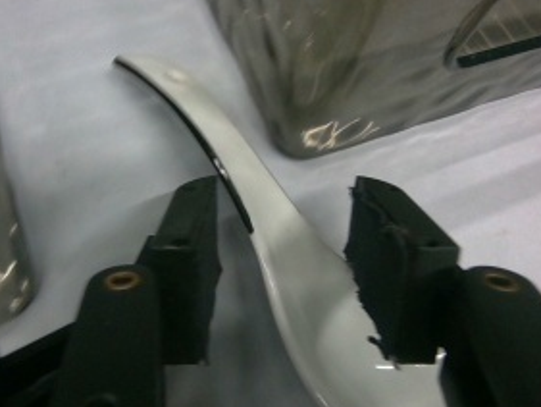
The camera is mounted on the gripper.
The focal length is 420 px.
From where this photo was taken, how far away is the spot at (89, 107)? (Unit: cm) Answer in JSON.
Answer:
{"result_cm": 11.8}
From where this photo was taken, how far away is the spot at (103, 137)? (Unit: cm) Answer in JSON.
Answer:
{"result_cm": 11.5}
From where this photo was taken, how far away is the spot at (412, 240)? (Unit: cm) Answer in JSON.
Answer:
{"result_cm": 7.1}
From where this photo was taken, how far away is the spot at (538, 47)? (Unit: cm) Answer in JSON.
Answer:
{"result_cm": 11.5}
